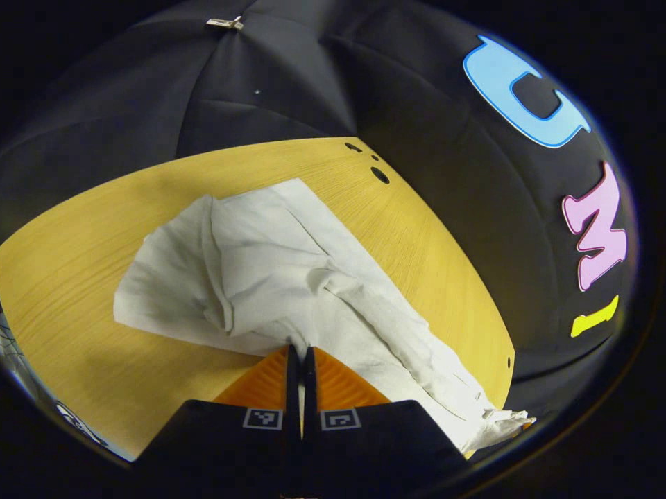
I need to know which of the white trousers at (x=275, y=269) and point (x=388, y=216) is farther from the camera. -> Probably point (x=388, y=216).
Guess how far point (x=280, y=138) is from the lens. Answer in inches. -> Its depth is about 19.6 in.
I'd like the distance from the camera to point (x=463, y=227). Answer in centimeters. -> Maybe 52.6 cm.
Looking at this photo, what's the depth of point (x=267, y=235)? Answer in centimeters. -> Around 18.5 cm.
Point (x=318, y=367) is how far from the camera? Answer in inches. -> Roughly 4.1 in.
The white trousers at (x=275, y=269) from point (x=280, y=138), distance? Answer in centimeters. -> Looks like 48.8 cm.
